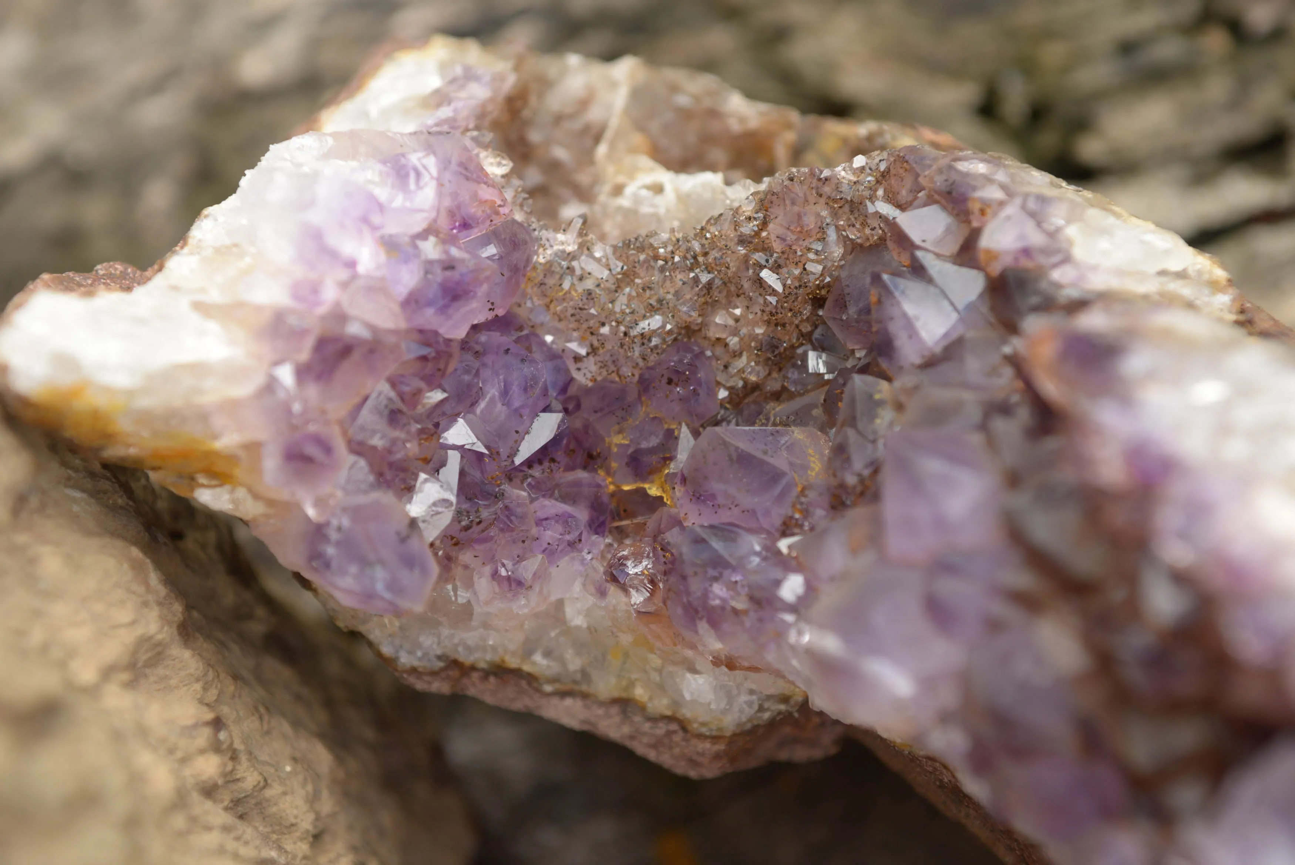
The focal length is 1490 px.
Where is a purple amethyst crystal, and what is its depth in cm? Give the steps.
Position in the image: (747, 475)
Edge pixels: (679, 498), (826, 449)
Size in the image = sqrt((826 - 679)^2 + (498 - 449)^2) = 155 px
Real size: about 1.0 cm
Depth = focal length * real size / size in the image = 1490 * 1.0 / 155 = 9.6 cm
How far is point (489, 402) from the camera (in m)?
0.099
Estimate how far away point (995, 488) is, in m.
0.081
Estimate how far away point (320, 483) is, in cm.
9.1
